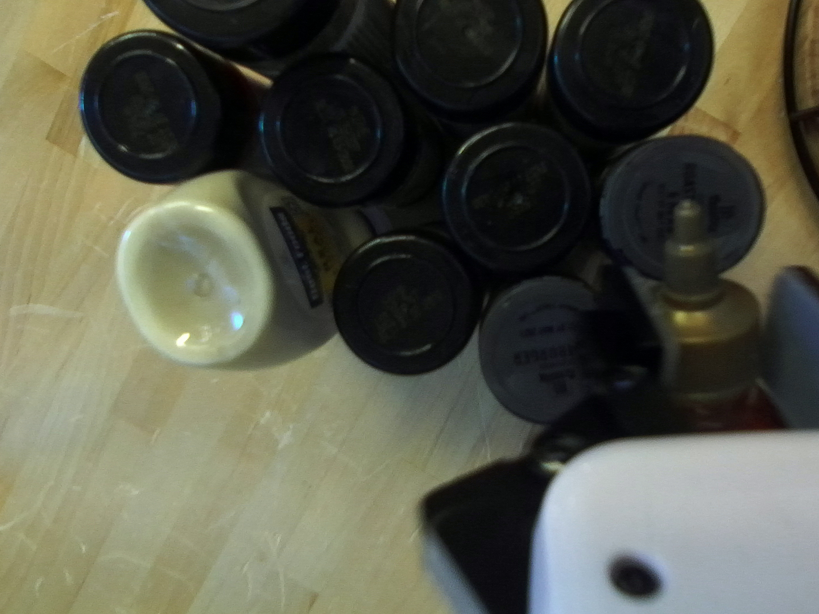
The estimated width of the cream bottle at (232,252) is 0.06 meters.
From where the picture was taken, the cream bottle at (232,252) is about 0.15 meters away.
